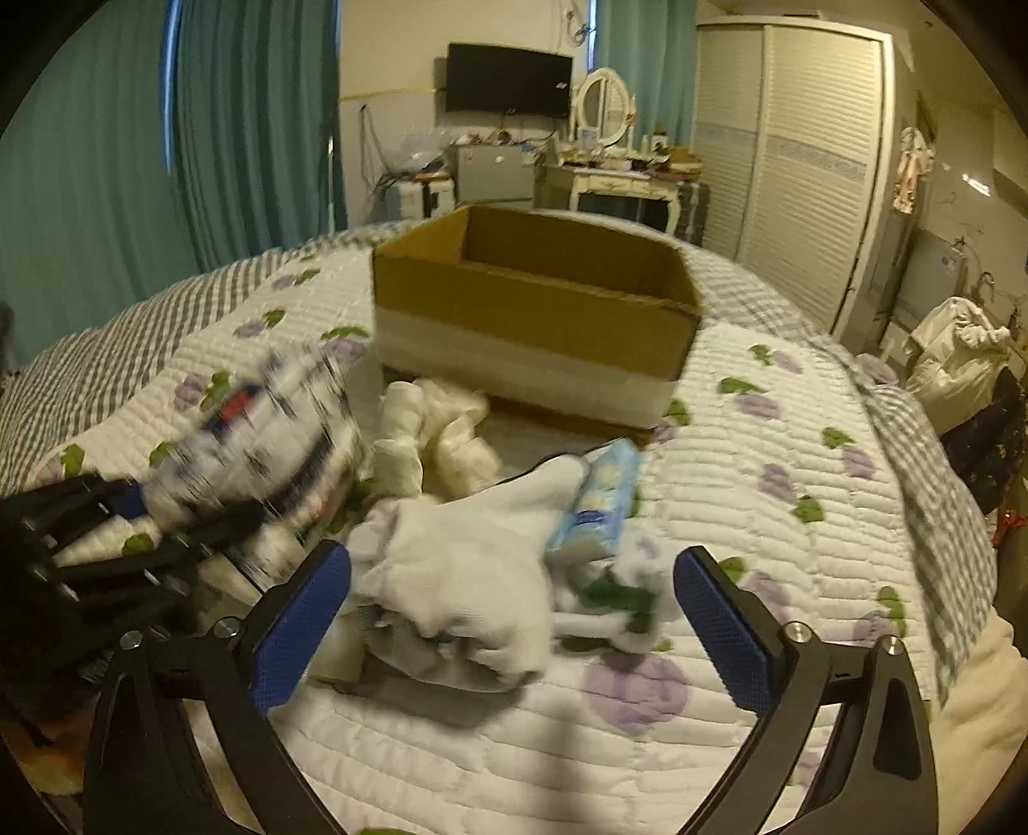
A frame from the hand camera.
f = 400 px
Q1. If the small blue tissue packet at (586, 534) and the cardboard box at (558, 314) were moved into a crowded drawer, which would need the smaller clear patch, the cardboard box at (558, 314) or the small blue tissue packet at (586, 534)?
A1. The small blue tissue packet

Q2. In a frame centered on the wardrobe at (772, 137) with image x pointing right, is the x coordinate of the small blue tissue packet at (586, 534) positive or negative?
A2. Negative

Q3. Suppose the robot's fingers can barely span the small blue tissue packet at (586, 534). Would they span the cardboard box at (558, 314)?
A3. No

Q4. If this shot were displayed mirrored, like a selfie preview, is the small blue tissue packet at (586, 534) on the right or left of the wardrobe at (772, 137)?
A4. Right

